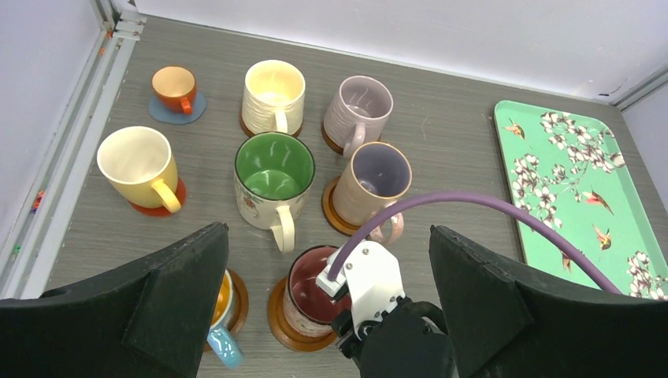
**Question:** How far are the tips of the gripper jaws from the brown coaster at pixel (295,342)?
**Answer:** 34.6 cm away.

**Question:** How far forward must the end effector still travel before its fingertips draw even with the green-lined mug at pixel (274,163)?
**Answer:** 28.1 cm more.

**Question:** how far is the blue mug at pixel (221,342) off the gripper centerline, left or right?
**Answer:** Roughly 10.9 cm left for the blue mug at pixel (221,342).

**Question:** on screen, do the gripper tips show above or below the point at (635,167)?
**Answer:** In the photo, the gripper tips are below the point at (635,167).

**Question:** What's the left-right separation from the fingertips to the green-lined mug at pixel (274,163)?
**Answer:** From here, 8.7 cm left.

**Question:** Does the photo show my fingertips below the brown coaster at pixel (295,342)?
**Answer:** No.

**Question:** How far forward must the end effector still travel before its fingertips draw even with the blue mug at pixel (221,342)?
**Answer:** 1.9 cm forward.

